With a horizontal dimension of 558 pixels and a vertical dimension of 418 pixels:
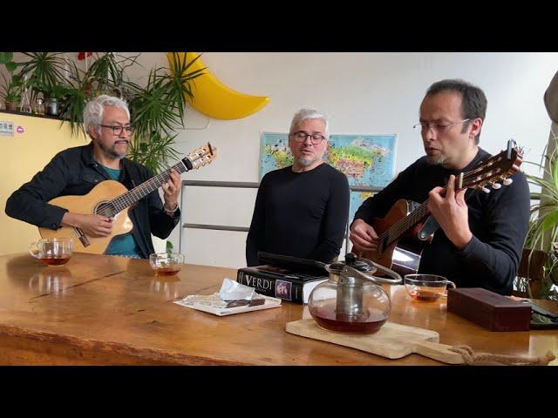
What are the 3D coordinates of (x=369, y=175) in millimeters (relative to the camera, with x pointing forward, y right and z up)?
(4566, 808, 300)

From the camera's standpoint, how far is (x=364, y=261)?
125 cm

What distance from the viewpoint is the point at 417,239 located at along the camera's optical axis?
81.3 inches

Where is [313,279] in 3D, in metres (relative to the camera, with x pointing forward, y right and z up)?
(1.47, 0.10, -0.20)

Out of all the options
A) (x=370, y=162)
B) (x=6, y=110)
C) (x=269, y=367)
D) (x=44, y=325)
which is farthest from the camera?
(x=370, y=162)

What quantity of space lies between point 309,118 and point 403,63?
2.07 metres

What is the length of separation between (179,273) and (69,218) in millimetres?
1061

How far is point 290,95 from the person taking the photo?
478 centimetres

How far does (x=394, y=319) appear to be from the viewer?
4.41ft

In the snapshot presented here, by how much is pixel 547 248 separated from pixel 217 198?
3.03 metres

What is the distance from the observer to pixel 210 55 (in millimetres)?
5062

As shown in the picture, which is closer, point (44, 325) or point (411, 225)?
point (44, 325)

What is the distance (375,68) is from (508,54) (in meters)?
1.08

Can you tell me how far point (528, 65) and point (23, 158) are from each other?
157 inches

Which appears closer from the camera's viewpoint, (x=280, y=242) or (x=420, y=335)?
(x=420, y=335)

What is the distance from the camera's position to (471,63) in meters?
4.20

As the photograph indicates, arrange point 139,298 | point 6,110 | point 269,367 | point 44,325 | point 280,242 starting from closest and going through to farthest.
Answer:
point 269,367
point 44,325
point 139,298
point 280,242
point 6,110

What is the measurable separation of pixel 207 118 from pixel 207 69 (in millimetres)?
480

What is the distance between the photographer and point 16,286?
64.0 inches

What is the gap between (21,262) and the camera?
204 centimetres

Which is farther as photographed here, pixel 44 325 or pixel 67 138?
pixel 67 138

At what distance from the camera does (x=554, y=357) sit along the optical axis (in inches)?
39.8

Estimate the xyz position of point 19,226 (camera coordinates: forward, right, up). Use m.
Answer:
(3.85, -1.96, -0.13)
